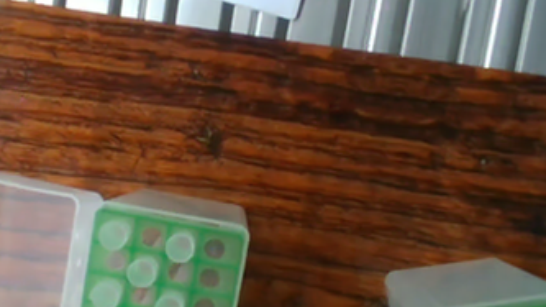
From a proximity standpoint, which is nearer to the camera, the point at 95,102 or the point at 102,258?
the point at 102,258

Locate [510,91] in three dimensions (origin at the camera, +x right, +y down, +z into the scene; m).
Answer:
(0.164, -0.043, 0.535)

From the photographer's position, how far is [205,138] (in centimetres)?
53.2

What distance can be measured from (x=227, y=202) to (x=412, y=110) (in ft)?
0.479

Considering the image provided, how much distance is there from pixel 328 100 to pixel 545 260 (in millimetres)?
189

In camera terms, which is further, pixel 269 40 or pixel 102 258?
pixel 269 40

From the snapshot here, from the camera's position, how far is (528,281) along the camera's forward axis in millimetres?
446

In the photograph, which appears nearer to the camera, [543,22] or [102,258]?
[102,258]

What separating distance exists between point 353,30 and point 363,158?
90 millimetres

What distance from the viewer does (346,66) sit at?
0.532 metres

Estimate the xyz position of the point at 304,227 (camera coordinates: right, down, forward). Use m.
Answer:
(0.022, 0.053, 0.537)

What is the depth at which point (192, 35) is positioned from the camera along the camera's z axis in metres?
0.529

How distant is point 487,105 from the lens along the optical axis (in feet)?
1.756

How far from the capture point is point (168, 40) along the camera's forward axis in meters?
0.528

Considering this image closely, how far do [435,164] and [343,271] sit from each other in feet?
0.327

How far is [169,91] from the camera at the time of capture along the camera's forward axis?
53.0 cm

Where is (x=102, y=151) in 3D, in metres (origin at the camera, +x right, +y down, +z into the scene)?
(-0.124, -0.001, 0.531)

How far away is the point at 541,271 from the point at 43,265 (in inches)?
13.85

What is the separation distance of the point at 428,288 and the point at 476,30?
0.612 feet

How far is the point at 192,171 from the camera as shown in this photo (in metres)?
0.533

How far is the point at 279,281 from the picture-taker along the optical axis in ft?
1.765
